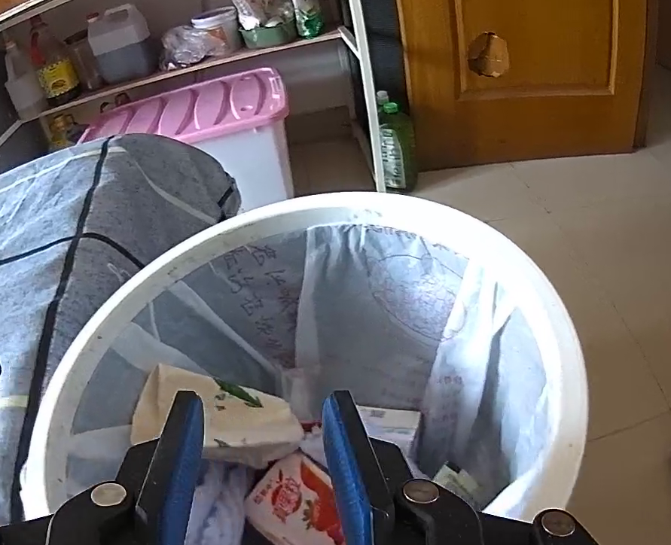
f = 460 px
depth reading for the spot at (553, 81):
110 centimetres.
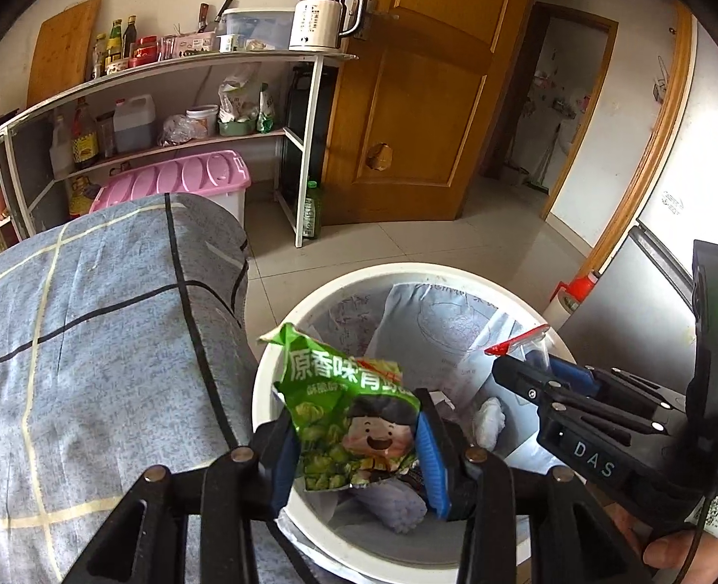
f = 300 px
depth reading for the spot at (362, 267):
112 centimetres.
